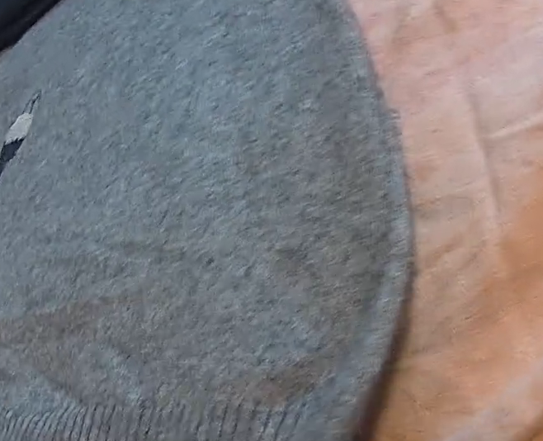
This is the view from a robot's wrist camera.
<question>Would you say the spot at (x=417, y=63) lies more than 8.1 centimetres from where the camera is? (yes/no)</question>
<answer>Yes</answer>
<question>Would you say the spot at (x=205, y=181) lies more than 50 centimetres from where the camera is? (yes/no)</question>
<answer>No</answer>
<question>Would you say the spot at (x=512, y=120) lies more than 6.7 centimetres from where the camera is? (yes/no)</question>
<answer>Yes</answer>
